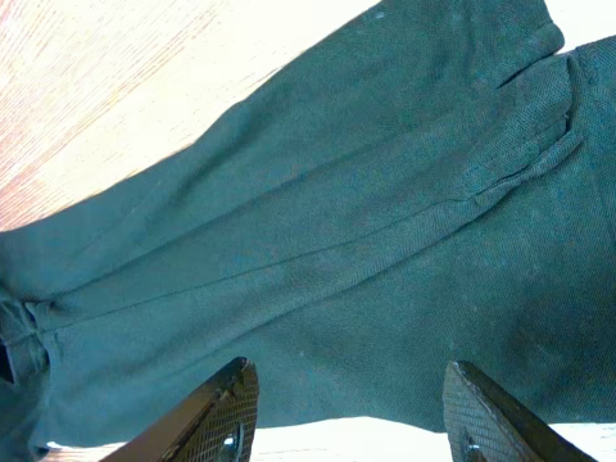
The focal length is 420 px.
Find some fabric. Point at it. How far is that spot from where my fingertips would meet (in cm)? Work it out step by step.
Where the fingertips would meet: pixel (348, 382), depth ≈ 9.5 cm
Fabric: pixel (406, 222), depth ≈ 21.3 cm
Ahead = object depth - fingertip depth = 21.3 - 9.5 = 11.8 cm
Right of the fingertips ≈ 2.9 cm
Down from the fingertips ≈ -3.8 cm
Distance = √(ahead² + right² + down²) = √(11.8² + 2.9² + (-3.8)²) = 12.7 cm
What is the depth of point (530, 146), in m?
0.185
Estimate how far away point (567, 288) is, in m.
0.184
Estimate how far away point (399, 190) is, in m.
0.215
